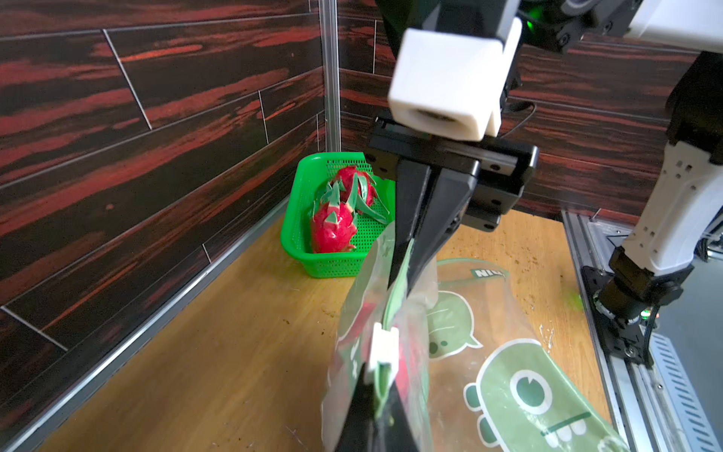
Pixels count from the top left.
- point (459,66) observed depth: 7.3 centimetres.
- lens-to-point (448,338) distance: 35.6 centimetres.
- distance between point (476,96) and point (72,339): 54.5 centimetres.
